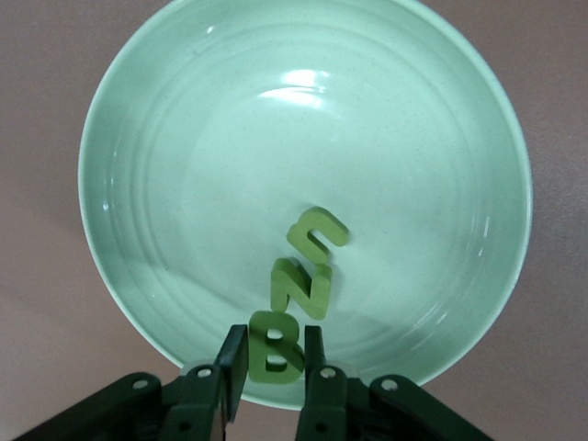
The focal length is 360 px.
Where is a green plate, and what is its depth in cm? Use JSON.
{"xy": [242, 114], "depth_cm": 16.5}
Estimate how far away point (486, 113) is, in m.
0.133
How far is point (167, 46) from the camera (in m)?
0.146
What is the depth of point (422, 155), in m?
0.156
